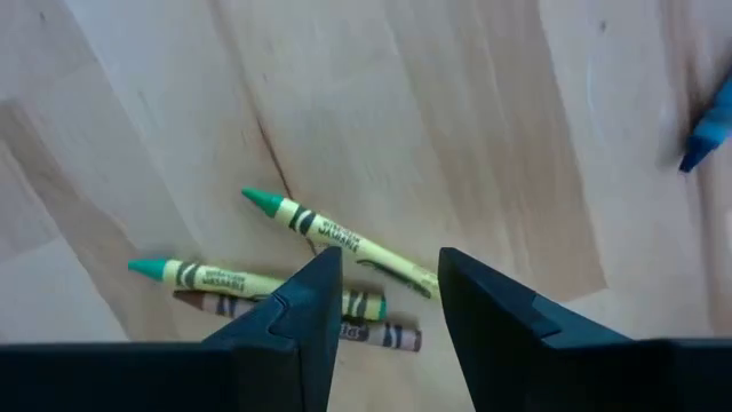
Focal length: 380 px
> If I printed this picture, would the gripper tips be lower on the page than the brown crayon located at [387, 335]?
no
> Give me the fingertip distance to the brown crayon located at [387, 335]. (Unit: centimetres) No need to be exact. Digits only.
4
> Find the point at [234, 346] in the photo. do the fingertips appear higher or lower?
higher
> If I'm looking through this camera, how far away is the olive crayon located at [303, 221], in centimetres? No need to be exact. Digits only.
13
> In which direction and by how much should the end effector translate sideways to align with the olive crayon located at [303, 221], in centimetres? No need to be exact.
3 left
